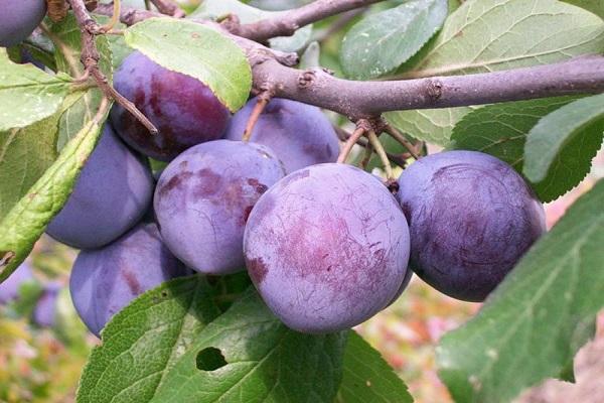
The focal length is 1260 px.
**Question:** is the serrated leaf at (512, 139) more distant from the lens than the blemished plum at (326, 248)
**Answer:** Yep.

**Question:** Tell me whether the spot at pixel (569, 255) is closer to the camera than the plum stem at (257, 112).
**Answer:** Yep.

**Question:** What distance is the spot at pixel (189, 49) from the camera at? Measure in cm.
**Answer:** 30.4 cm.

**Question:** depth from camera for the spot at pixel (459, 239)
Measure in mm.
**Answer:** 298 mm.

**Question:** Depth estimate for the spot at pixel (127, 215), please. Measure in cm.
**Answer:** 34.0 cm.

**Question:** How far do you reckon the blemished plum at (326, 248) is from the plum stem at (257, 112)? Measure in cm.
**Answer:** 5.9 cm.

